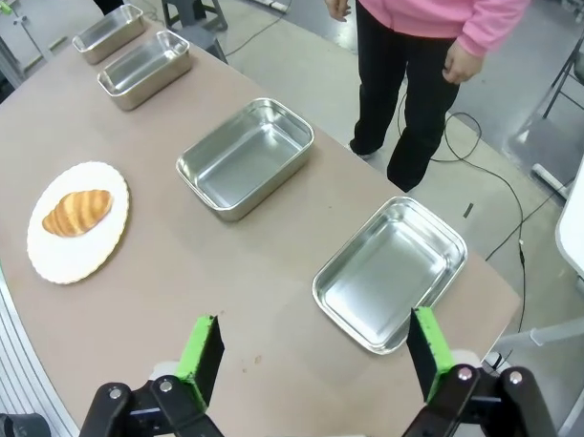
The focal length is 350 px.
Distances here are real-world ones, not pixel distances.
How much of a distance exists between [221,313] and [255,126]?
0.976ft

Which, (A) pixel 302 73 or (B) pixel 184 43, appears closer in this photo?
(B) pixel 184 43

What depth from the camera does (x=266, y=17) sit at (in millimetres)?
2189

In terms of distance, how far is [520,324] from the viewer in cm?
119.4

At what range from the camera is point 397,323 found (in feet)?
1.343

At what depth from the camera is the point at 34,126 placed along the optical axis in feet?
2.056

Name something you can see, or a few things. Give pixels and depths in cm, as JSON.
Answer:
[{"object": "bread", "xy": [77, 212], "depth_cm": 46.8}]

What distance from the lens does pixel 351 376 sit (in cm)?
39.1

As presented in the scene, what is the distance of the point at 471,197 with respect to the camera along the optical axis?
1.457 meters

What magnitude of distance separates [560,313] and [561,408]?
0.446m

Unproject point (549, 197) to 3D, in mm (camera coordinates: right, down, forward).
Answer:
(1319, -118, 1424)

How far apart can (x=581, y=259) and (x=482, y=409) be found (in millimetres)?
560

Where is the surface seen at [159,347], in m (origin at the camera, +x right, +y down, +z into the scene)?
(-0.179, 0.173, 0.418)

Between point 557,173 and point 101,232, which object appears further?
point 557,173

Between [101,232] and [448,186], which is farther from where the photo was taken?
[448,186]

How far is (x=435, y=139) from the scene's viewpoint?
3.632 ft

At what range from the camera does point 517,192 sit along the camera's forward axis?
145.1cm

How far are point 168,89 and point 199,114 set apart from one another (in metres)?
0.113
